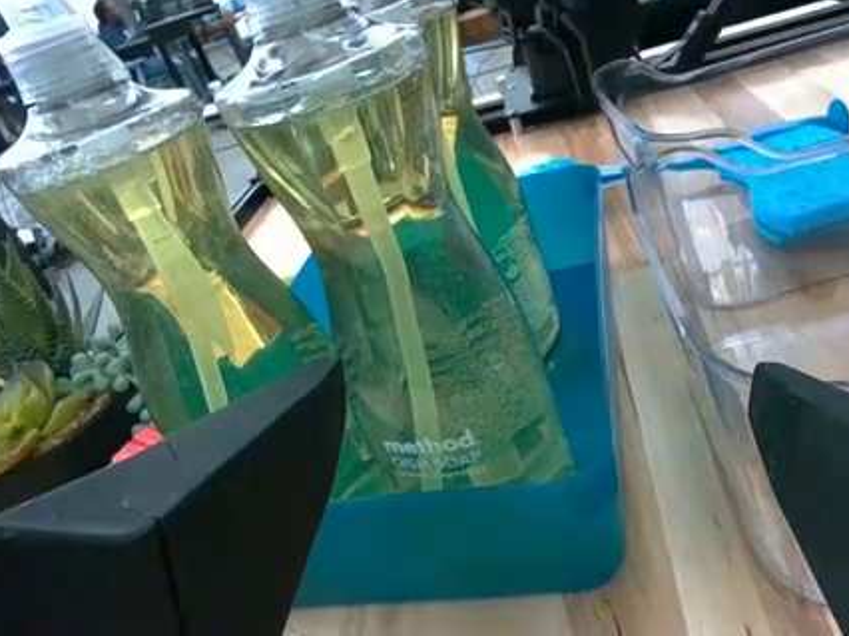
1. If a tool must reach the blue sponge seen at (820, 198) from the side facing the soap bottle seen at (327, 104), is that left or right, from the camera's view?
left
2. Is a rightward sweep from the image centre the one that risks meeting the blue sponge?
yes
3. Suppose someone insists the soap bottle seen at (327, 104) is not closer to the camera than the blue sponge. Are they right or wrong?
wrong
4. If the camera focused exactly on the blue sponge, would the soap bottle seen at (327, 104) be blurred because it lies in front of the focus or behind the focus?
in front of the focus
